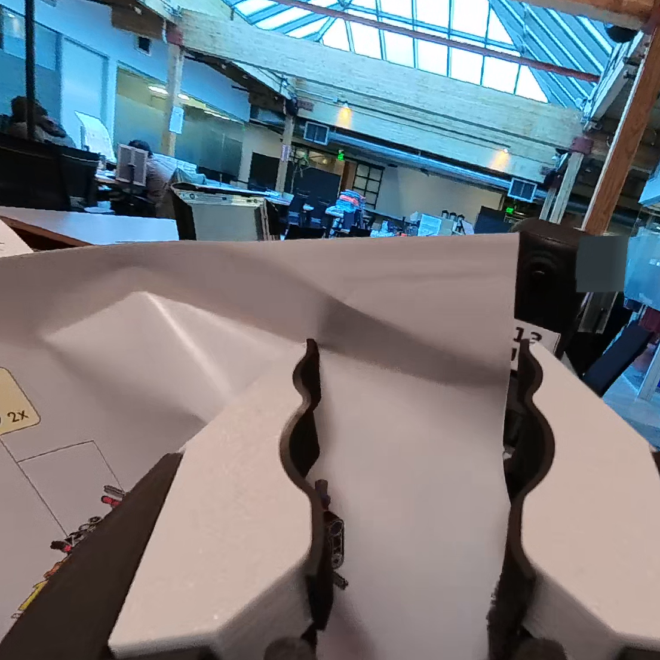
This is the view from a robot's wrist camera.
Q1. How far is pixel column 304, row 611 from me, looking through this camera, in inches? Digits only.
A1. 2.7

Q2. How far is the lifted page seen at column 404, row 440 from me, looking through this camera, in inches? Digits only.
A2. 5.1

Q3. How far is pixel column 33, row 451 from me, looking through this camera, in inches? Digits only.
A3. 8.5

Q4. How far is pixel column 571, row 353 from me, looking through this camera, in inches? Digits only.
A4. 101.5

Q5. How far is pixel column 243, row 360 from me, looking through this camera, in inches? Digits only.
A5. 5.9

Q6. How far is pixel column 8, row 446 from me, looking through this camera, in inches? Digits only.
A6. 8.5

